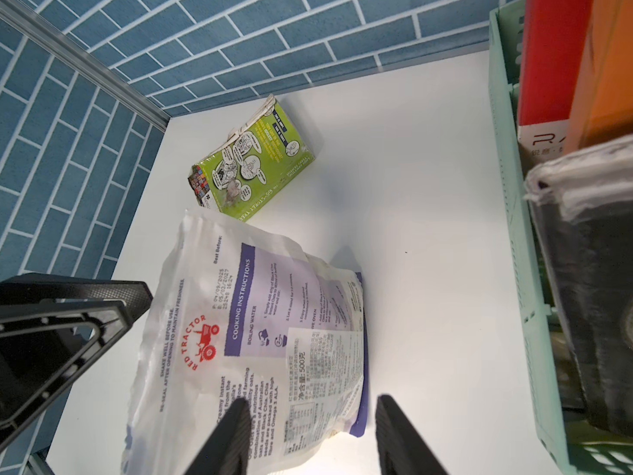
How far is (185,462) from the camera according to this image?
5.36 inches

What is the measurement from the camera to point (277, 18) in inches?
16.69

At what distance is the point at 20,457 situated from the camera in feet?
1.732

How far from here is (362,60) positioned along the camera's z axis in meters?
0.447

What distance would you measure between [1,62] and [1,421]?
62.3cm

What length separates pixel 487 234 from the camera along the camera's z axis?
29.6 centimetres

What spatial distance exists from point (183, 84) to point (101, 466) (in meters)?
0.655

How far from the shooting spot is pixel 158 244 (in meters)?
0.562

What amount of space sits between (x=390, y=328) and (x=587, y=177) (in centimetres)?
23.2

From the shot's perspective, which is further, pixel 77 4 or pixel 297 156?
pixel 77 4

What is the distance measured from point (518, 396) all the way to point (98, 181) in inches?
29.86

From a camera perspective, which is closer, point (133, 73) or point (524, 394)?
point (524, 394)

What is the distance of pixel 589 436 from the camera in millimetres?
213

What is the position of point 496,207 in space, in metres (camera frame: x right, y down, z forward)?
(0.180, -0.028, 0.300)

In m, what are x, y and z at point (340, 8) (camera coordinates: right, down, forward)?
(0.030, -0.279, 0.386)

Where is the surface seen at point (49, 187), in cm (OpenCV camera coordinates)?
(-50.6, -8.8, 53.3)

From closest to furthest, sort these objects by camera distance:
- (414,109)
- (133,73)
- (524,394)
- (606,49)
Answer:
(606,49)
(524,394)
(414,109)
(133,73)

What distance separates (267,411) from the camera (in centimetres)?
17.6

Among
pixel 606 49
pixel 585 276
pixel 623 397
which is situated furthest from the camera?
pixel 623 397

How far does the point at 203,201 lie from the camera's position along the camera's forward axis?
0.465 meters

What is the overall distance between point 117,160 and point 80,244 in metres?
0.184

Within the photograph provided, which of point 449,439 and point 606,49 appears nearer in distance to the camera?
point 606,49

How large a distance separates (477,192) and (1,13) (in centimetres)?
75.4
